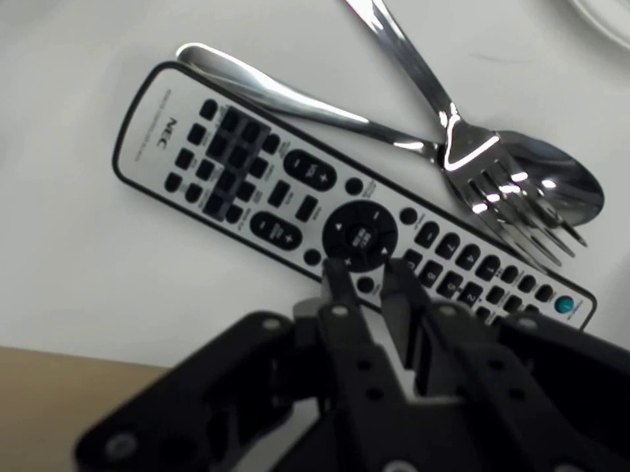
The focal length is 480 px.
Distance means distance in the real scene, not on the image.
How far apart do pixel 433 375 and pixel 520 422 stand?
4.3 centimetres

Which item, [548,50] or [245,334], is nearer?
[245,334]

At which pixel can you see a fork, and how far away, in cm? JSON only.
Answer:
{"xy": [474, 157], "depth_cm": 21.1}

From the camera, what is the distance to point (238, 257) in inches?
8.56

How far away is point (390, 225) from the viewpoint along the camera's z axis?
0.198 metres

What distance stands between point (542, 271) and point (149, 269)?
171mm

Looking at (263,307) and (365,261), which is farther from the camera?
(263,307)

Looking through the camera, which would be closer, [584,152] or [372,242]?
[372,242]

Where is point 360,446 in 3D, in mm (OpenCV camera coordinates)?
(7, 32, 74)

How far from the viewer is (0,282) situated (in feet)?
0.685

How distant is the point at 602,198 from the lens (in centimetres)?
21.5

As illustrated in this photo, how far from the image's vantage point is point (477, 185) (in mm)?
213

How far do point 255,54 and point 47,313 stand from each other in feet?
0.491

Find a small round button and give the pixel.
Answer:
[365, 285]

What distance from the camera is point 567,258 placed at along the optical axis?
0.234 meters

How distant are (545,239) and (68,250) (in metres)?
0.216

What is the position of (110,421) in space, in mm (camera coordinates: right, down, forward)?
(-38, 34, 86)

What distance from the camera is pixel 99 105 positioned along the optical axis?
0.195 metres

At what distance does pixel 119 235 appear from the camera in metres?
0.209
